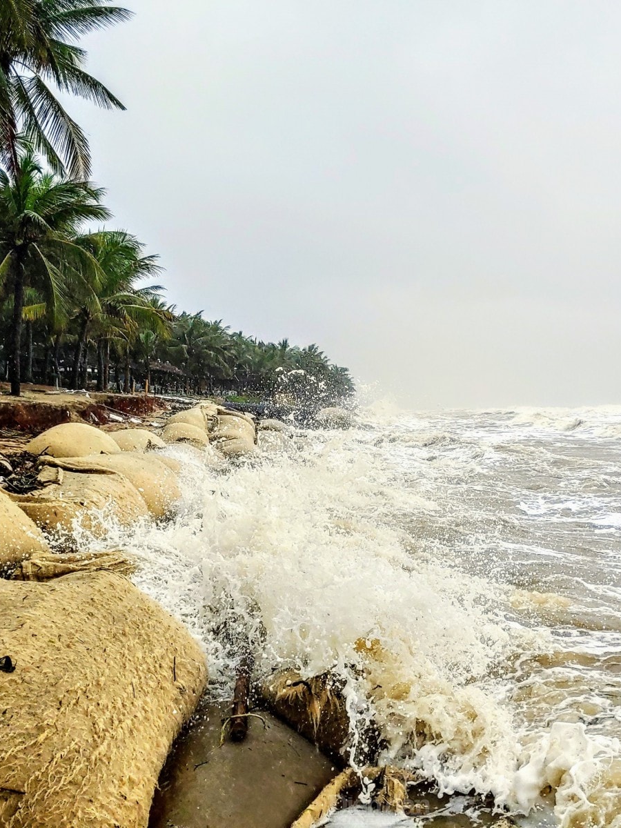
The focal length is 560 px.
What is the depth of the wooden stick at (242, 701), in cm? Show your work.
Endpoints: (245, 651), (236, 742)
True size: about 37.2 cm
Size in pixels = sqrt((245 - 236)^2 + (742 - 651)^2) = 91 px
Depth = focal length * true size / size in pixels = 560 * 37.2 / 91 = 228.9 cm
